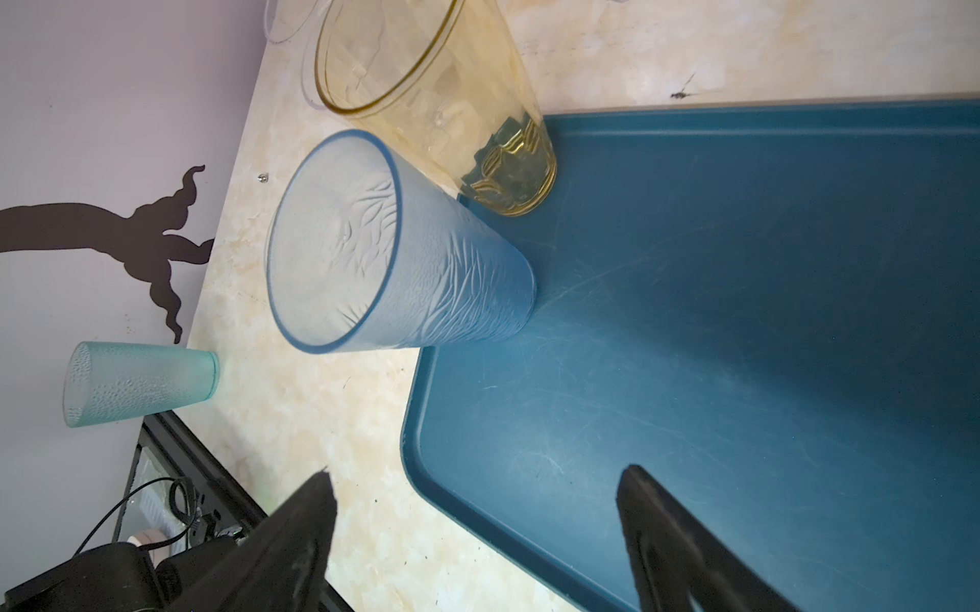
The sideways correction needed to align the end effector with the tray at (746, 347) is 14.0 cm right.
The gripper's remaining advance to be level with the tray is 8.9 cm.
